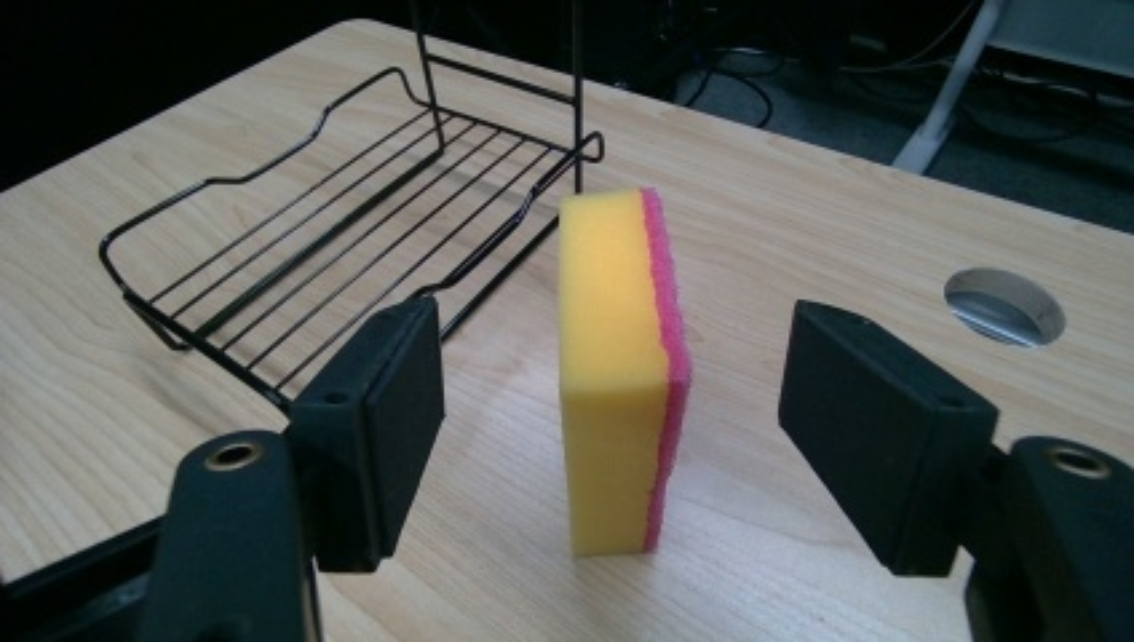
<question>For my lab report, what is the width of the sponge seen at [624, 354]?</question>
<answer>About 2.9 centimetres across.</answer>
